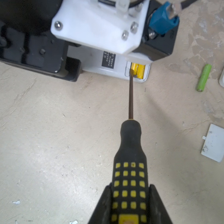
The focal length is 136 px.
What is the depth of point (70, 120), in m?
0.20
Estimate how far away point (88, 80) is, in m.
0.21
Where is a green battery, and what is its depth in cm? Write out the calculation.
Pixel: (204, 78)
Edge pixels: (198, 91), (208, 64)
Span in pixels = sqrt((208 - 198)^2 + (91 - 64)^2) = 29 px
Actual span ≈ 4.5 cm
Distance = focal length * actual span / span in pixels = 136 * 4.5 / 29 = 21.1 cm
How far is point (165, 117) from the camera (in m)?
0.21
